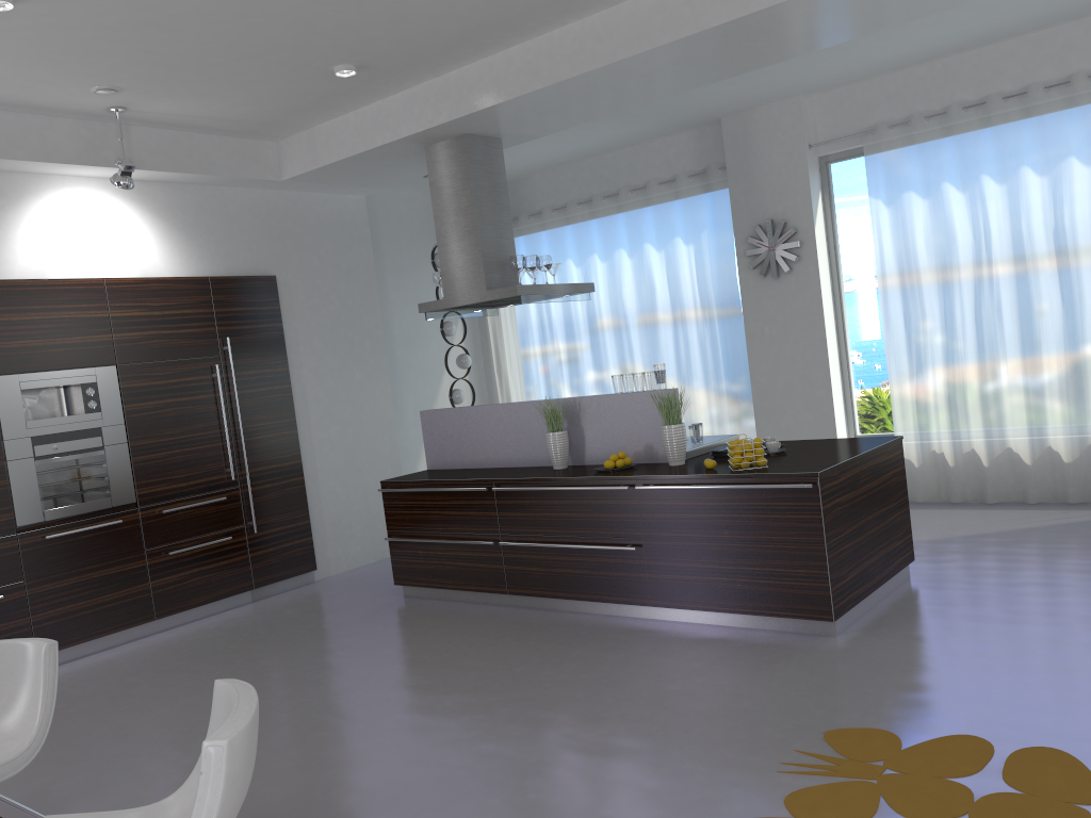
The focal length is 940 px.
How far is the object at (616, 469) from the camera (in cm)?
578.7
